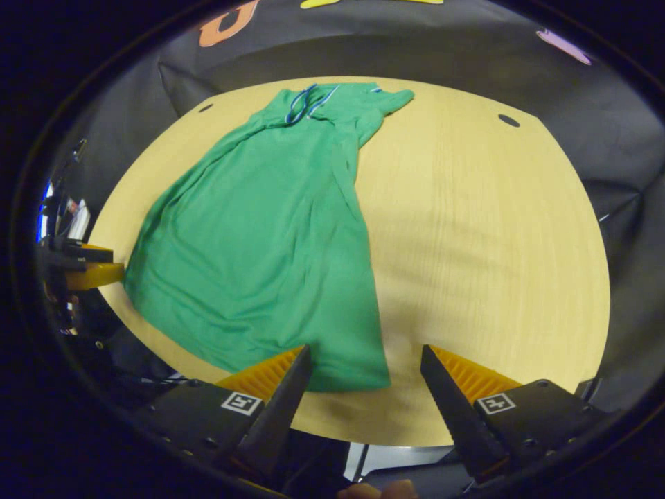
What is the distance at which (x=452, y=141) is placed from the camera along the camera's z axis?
0.26 m

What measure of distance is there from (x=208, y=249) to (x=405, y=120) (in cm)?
34.6

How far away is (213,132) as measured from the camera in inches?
14.31

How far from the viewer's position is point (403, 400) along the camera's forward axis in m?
0.13

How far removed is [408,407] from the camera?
5.11 inches

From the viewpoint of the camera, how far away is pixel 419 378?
0.14m

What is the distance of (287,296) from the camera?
18.3 centimetres

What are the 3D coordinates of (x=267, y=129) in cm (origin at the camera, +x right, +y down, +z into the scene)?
(-11.4, -21.6, 30.0)

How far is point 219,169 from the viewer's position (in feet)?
0.87

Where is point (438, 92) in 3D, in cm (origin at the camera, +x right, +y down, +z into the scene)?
(22.3, -42.4, 35.0)

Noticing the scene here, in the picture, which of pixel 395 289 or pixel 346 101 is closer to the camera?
pixel 395 289

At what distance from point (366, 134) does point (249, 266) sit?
243 mm

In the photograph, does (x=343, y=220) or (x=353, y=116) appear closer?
(x=343, y=220)

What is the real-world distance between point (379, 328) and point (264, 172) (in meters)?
0.23

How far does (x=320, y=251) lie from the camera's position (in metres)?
0.20

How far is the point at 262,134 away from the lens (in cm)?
29.5

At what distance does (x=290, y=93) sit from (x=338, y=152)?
13.07 inches

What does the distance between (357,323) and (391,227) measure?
0.10 meters

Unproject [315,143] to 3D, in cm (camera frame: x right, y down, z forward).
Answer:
(-2.8, -16.0, 26.5)

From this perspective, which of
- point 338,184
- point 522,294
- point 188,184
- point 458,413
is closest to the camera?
point 458,413

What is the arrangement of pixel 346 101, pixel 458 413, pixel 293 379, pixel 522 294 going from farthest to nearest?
pixel 346 101
pixel 522 294
pixel 293 379
pixel 458 413

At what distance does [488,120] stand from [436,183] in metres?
0.29
